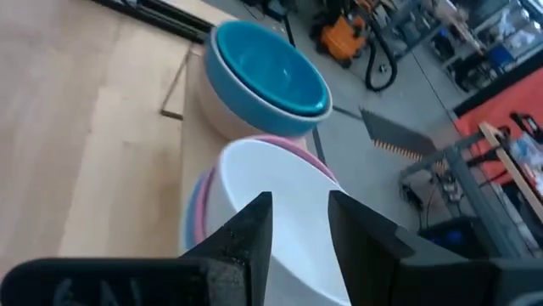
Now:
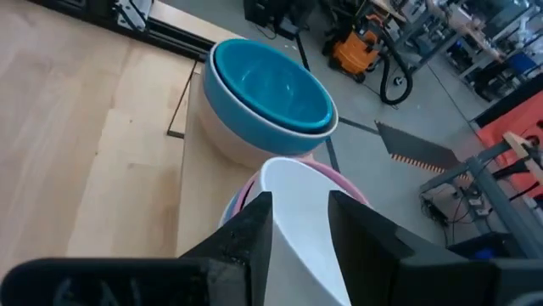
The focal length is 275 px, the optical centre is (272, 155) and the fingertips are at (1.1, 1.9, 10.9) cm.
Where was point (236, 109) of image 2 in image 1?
[237, 90]
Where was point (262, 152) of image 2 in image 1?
[260, 132]
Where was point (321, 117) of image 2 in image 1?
[317, 101]
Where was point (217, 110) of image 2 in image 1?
[218, 90]
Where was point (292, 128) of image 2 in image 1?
[290, 111]
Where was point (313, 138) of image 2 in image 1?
[310, 121]
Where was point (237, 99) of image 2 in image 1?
[238, 80]
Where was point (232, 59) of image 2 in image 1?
[234, 41]
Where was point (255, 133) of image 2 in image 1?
[255, 114]
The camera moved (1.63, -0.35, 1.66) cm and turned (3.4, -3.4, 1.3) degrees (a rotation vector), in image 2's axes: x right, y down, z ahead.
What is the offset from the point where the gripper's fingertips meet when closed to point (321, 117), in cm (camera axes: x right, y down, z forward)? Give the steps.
In image 1: (317, 101)
Lens distortion: small
Corrected for the turn = (317, 101) rotated by (-3.4, 3.4, -1.3) degrees = (332, 116)
Disparity in x = 332 - 321 = 11 px
Pixels from centre = 332 - 272 = 60 px
Depth = (focal length · move right - pixels from centre · move ahead) / disparity = (275 · 1.63 - 60 · 1.66) / 11 = (448.25 - 99.6) / 11 = 348.65 / 11 = 31.7 cm
Right of the camera = (x - centre x) · depth / focal length = (321 - 272) · 31.7 / 275 = 5.6 cm
Down from the camera = (y - centre y) · depth / focal length = (117 - 155) · 31.7 / 275 = -4.4 cm
From the fingertips = (right, down, depth) - fingertips = (5.6, -4.4, 31.7) - (1.1, 1.9, 10.9) = (4.5, -6.3, 20.8) cm
Between the fingers? no
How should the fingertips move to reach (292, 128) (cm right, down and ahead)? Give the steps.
In image 1: (290, 111)
Lens distortion: small, but the shift is too small to rely on once the turn is undone
Estimated depth ≈ 27.9 cm
Right of the camera = (x - centre x) · depth / focal length = (292 - 272) · 27.9 / 275 = 2.0 cm
Down from the camera = (y - centre y) · depth / focal length = (128 - 155) · 27.9 / 275 = -2.7 cm
From the fingertips = (right, down, depth) - fingertips = (2.0, -2.7, 27.9) - (1.1, 1.9, 10.9) = (0.9, -4.6, 17.0) cm
Between the fingers? no
